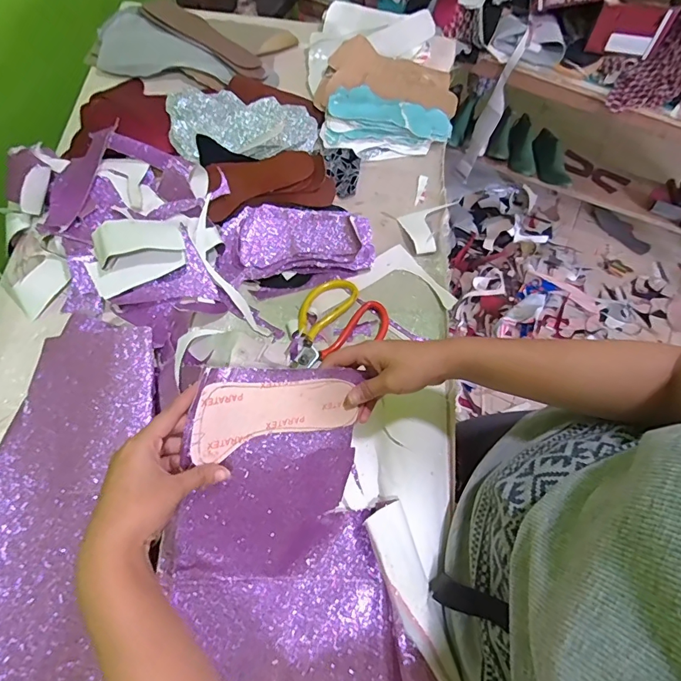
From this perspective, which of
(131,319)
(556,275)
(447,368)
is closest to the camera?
(447,368)

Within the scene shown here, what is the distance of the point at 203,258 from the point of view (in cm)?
57.0

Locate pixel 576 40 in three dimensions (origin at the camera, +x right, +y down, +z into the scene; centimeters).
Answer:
(56.5, -71.6, 104.7)

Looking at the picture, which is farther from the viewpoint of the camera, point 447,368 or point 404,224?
point 404,224

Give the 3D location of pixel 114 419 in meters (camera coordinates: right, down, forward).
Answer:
(-0.250, 0.087, 0.483)

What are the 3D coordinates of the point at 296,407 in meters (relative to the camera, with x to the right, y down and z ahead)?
(-0.043, 0.065, 0.426)

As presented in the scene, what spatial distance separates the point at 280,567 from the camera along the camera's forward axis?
0.451 meters

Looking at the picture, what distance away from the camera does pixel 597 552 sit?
0.814 feet

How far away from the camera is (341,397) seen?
1.448ft

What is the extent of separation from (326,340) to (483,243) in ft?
3.861

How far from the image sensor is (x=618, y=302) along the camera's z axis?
1.512 metres

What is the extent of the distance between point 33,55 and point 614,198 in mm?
1589

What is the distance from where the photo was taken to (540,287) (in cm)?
149.1

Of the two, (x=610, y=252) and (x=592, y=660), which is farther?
(x=610, y=252)

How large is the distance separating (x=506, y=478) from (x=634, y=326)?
1383mm

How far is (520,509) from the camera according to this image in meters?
0.370

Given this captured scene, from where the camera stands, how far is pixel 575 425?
432 millimetres

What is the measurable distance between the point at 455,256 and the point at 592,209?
58.1 cm

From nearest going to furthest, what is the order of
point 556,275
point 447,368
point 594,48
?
point 447,368
point 594,48
point 556,275

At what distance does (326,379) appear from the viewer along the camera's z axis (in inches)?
17.16

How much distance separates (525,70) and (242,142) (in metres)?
0.748

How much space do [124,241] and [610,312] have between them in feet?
4.978
